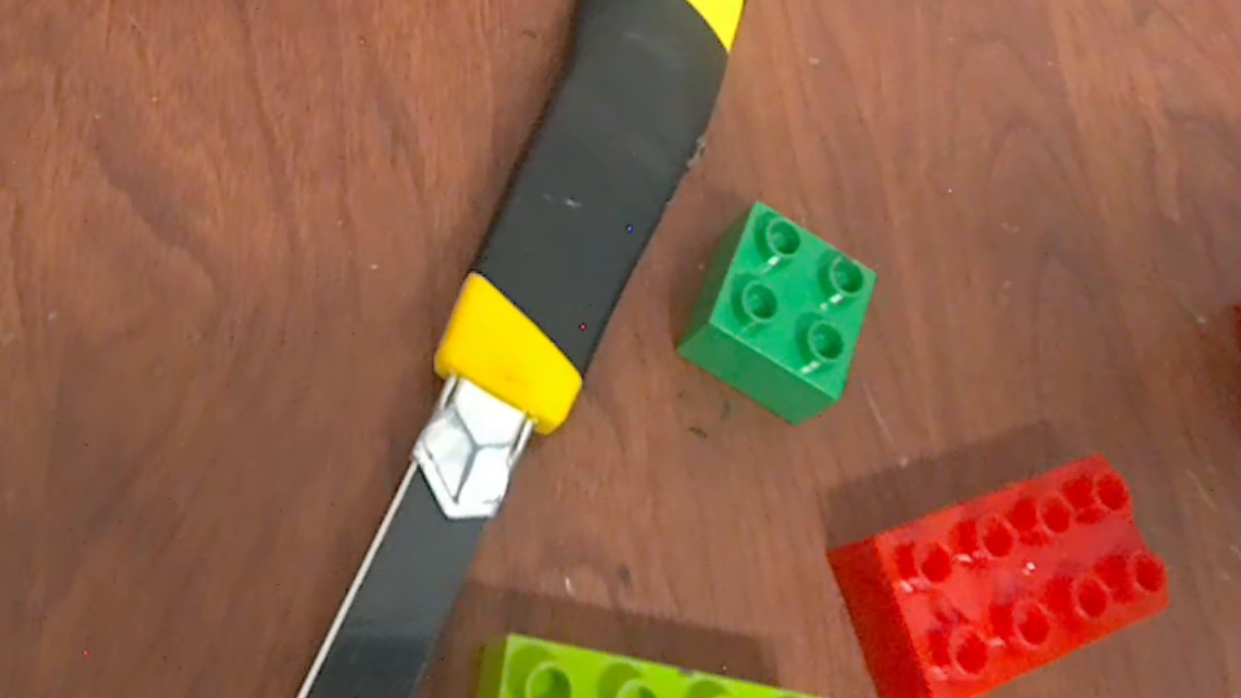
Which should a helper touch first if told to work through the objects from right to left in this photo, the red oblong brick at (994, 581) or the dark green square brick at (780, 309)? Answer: The red oblong brick.
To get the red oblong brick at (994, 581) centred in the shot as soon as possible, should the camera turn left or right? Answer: Right.
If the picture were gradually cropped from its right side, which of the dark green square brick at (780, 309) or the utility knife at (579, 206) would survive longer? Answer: The utility knife.
